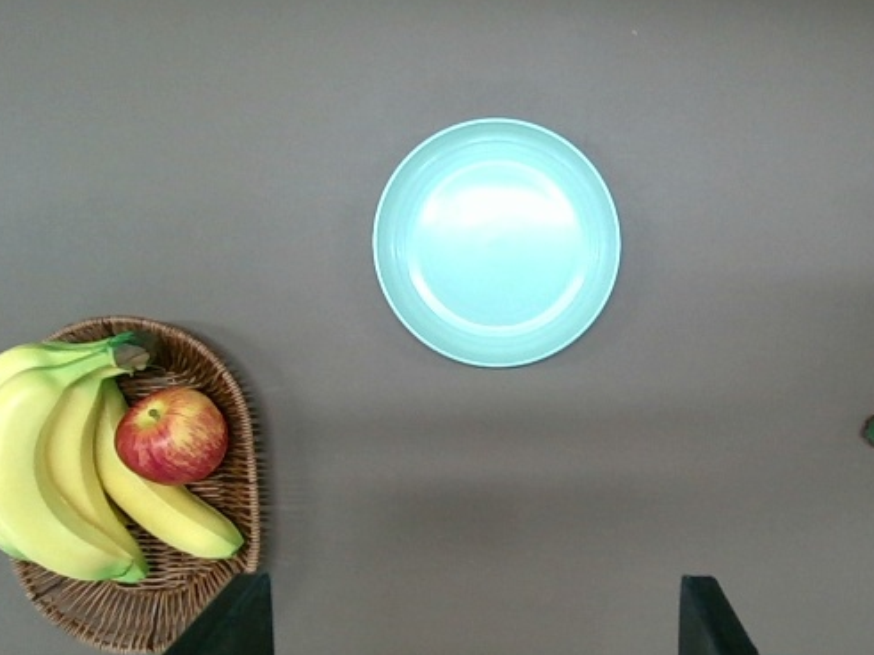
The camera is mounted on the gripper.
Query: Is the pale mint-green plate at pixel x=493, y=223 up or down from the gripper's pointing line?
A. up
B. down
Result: A
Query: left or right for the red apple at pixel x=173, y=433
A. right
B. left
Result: B
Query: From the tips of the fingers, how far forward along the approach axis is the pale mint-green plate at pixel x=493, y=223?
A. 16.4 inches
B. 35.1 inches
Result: A
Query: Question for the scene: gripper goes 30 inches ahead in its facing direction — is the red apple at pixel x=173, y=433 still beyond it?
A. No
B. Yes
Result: A
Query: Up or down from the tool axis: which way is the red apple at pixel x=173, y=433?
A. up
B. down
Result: B
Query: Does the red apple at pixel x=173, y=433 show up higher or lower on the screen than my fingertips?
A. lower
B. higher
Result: B
